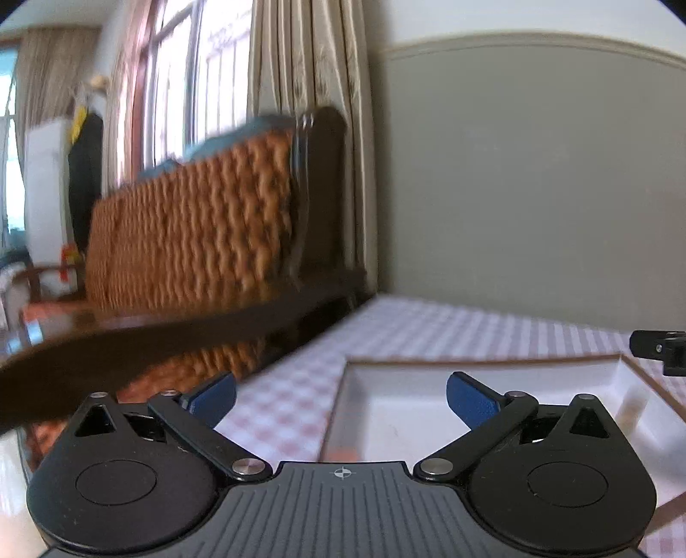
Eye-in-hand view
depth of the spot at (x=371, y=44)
0.581 meters
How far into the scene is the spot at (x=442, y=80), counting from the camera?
0.515 meters
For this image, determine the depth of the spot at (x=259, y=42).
0.614 meters
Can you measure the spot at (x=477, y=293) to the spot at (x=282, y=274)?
0.374 meters
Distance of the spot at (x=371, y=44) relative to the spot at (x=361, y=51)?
0.087 meters
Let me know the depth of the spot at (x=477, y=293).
0.595 meters
